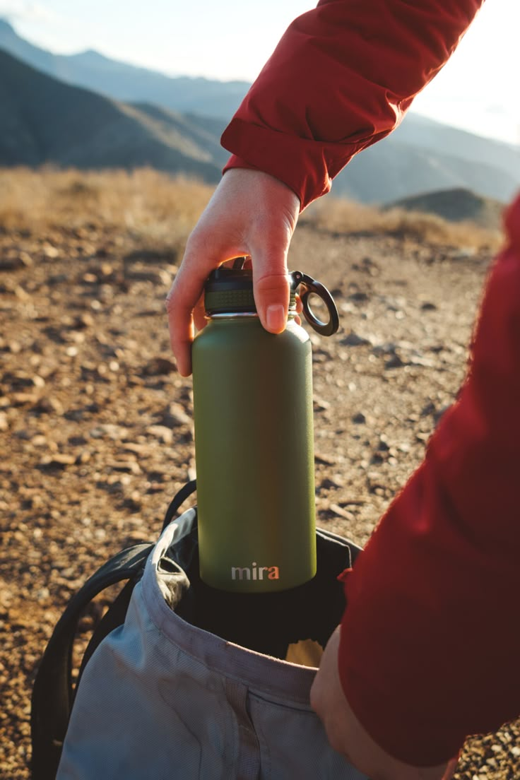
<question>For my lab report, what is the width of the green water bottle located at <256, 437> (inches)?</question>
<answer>3.6</answer>
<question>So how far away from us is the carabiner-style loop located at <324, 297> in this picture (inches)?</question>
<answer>27.5</answer>
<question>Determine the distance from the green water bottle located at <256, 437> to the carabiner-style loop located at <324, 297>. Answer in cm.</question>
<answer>15.1</answer>
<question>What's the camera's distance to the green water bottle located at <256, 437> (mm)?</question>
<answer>626</answer>
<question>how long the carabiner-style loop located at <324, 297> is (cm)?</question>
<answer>6.2</answer>
